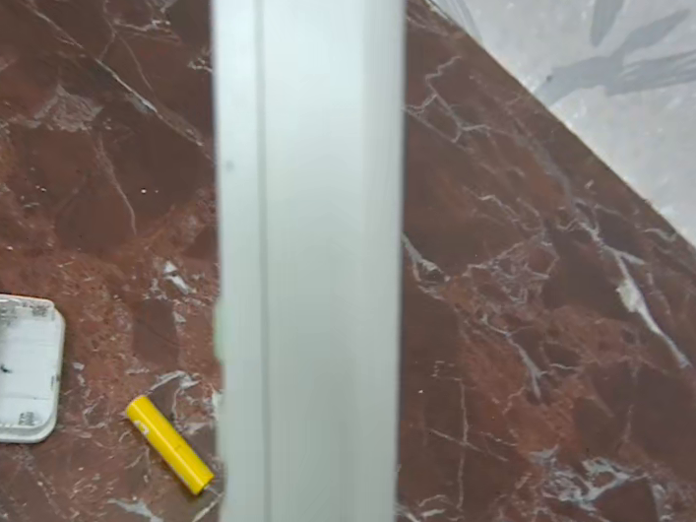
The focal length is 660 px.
Compute the norm of the vector from the spot at (113,102) to the spot at (173,415).
1) 16.6 cm
2) 10.5 cm
3) 6.7 cm
4) 26.0 cm

1

please estimate depth for the spot at (117,380)
1) 45.2 cm
2) 15.8 cm
3) 26.7 cm

3

From the viewpoint of this shot, is the spot at (173,415) under 20 cm away?
1) Yes
2) No

2

